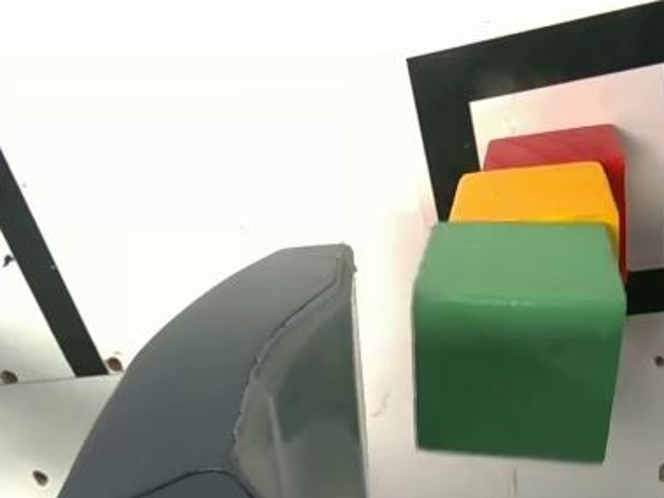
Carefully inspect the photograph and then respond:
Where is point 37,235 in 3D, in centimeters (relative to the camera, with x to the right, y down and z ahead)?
(-12.8, -0.5, 30.2)

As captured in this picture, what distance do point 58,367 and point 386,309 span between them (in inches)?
6.63

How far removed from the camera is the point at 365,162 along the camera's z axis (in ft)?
0.827

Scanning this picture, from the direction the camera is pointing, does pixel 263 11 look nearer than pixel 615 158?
No

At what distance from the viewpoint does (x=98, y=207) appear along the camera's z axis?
0.945ft

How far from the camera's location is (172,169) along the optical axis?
0.893ft

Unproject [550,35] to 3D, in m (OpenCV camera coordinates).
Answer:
(0.069, -0.067, 0.221)

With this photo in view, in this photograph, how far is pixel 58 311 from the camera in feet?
1.038

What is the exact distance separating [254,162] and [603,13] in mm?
128

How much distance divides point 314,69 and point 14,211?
149mm

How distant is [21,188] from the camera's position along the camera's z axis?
293mm

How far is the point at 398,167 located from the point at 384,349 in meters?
0.078

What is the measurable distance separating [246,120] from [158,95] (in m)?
0.035

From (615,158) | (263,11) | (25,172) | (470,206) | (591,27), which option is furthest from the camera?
(25,172)

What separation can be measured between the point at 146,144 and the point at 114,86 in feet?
0.077

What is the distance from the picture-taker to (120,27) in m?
0.255

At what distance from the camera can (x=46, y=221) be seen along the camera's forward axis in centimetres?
29.7

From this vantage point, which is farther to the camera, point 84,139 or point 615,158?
point 84,139

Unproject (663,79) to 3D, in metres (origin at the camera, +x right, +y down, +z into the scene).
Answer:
(0.104, -0.053, 0.217)

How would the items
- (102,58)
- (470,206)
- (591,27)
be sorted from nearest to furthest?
(470,206) → (591,27) → (102,58)

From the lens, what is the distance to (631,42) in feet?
0.708

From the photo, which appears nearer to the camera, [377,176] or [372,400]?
[377,176]

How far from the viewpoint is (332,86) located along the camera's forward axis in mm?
244
